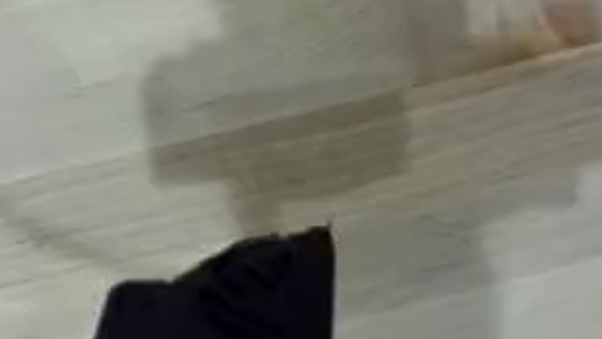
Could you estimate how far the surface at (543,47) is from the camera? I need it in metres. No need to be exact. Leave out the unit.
0.30
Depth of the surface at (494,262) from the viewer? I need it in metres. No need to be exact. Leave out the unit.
0.33
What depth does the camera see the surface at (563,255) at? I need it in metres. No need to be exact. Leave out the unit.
0.33
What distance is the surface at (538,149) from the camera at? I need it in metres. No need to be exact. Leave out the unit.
0.31
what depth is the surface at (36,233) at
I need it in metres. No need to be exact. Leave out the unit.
0.31
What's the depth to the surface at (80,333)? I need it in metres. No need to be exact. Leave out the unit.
0.33
